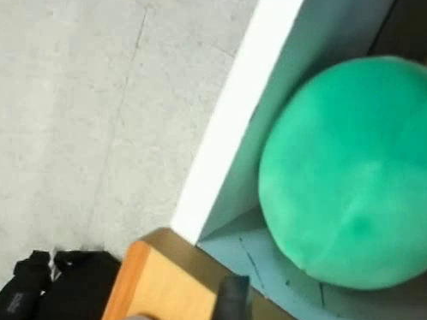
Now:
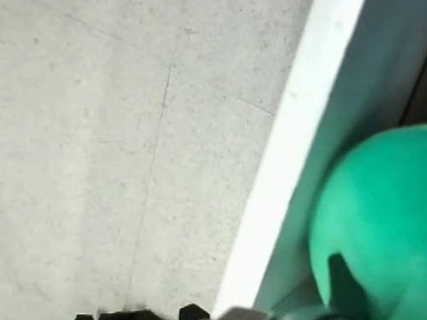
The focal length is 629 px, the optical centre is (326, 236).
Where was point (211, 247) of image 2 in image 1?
[175, 194]
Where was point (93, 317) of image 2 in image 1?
[49, 254]
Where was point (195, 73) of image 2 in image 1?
[172, 16]
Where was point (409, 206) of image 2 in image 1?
[358, 132]
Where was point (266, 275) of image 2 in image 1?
[223, 192]
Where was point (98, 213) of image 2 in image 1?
[62, 150]
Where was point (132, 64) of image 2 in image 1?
[108, 0]
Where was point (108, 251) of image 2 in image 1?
[70, 189]
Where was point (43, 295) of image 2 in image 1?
out of view
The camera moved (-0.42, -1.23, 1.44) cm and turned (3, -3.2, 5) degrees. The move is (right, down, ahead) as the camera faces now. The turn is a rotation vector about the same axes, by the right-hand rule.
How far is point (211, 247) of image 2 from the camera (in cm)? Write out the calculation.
In image 1: (175, 194)
Lens distortion: small
Corrected for the turn = (175, 194) rotated by (-3, 3.2, -5) degrees = (210, 239)
Parallax in y = 239 - 247 = -8 px, too small to triangulate
Depth by eye ~ 91.0 cm
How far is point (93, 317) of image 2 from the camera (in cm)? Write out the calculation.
In image 1: (49, 254)
Lens distortion: small
Corrected for the turn = (49, 254) rotated by (-3, 3.2, -5) degrees = (93, 308)
Parallax in y = 308 - 317 = -9 px, too small to triangulate
Depth by eye ~ 104.9 cm
